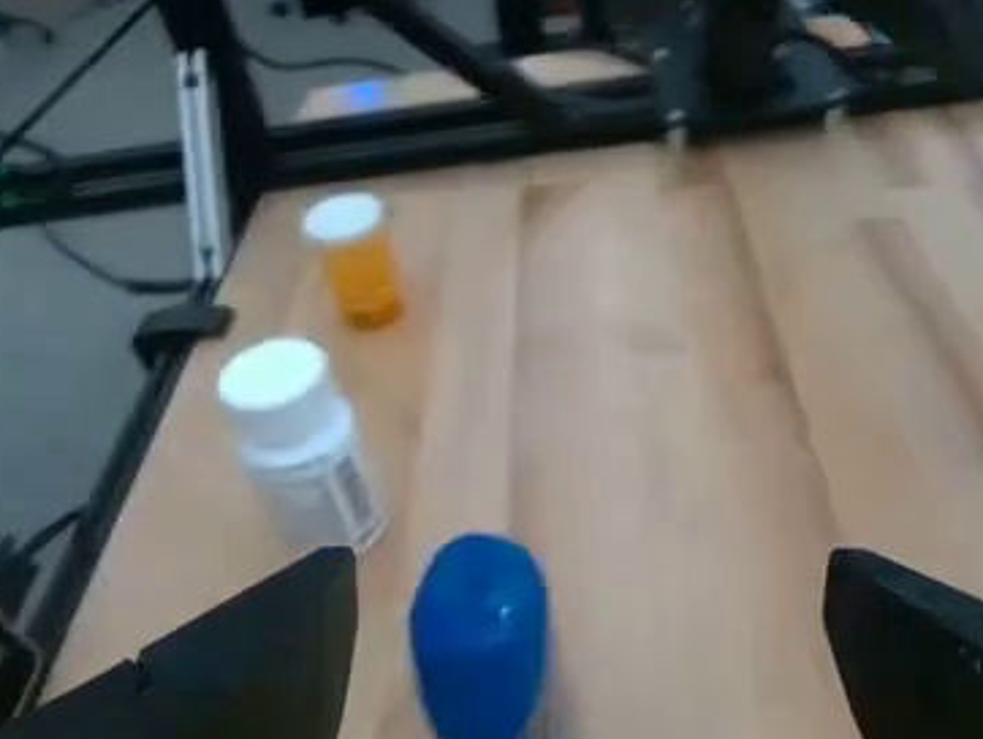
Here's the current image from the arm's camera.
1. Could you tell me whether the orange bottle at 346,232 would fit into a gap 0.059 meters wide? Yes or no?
yes
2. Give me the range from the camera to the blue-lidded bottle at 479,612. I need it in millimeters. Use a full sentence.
The camera is separated from the blue-lidded bottle at 479,612 by 250 millimeters.
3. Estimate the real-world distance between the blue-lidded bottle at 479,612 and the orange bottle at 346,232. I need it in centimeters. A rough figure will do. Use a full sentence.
The blue-lidded bottle at 479,612 and the orange bottle at 346,232 sit about 28 centimeters from each other.
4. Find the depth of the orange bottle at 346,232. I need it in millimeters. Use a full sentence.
From the viewpoint of this photo, the orange bottle at 346,232 is 468 millimeters away.
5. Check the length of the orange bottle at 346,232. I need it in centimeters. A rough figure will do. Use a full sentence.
Physically, the orange bottle at 346,232 is about 8 centimeters in length.
